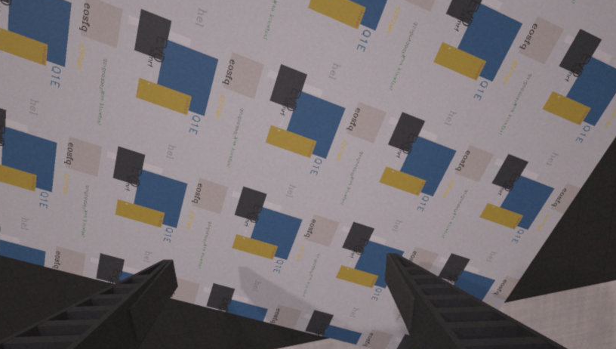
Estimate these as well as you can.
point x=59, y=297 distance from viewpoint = 121 millimeters
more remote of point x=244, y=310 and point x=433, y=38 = point x=244, y=310
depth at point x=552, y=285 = 128 millimeters
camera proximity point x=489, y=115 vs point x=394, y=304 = point x=489, y=115
